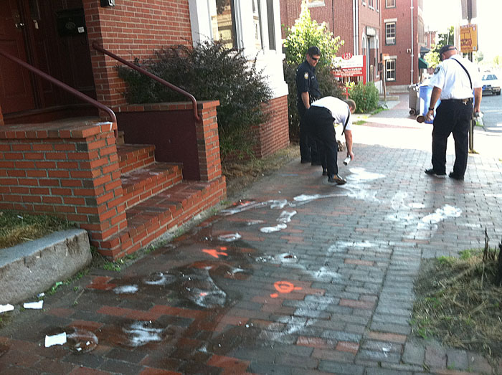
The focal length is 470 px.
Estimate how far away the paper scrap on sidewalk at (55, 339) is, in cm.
317.0
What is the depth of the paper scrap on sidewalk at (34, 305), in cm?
364.1
